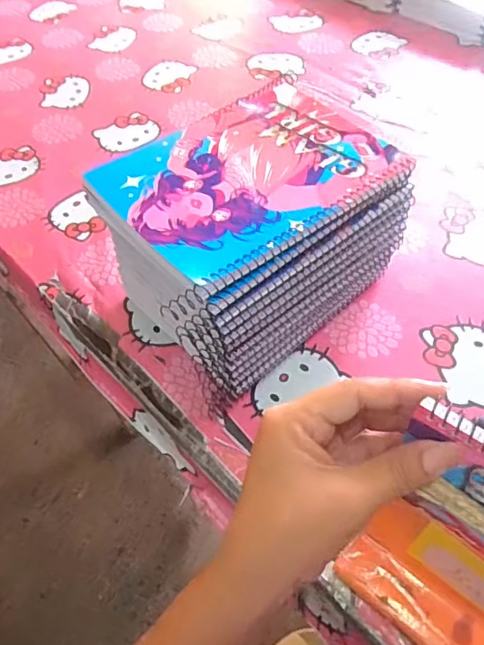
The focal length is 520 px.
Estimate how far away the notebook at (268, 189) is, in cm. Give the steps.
Opposite edges: (85, 185), (412, 162)
Actual span ≈ 24.0 cm
Apparent span = sqrt((412 - 85)^2 + (185 - 162)^2) = 328 px
Distance = focal length * actual span / apparent span = 520 * 24.0 / 328 = 38.0 cm
